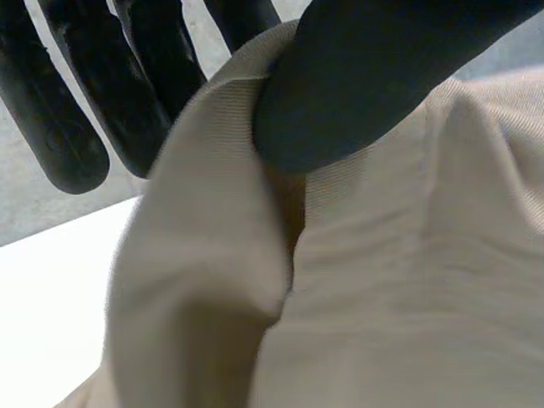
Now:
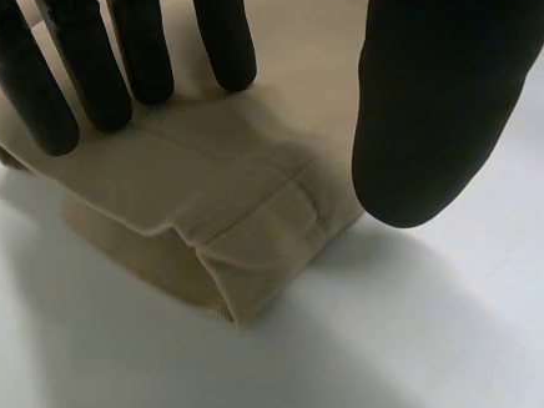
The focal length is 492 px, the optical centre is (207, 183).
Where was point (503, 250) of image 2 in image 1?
out of view
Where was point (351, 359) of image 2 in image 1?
out of view
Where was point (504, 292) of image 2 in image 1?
out of view
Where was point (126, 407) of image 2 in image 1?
out of view
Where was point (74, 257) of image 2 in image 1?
out of view
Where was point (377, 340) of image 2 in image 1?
out of view
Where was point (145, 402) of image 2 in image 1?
out of view
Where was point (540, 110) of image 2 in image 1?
out of view
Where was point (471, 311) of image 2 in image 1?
out of view
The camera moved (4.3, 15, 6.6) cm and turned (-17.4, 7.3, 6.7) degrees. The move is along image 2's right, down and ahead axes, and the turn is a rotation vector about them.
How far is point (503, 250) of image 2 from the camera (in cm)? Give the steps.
In image 1: out of view, so can't triangulate
Depth ~ 13.3 cm
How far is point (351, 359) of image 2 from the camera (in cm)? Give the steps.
In image 1: out of view, so can't triangulate
Depth ~ 11.6 cm
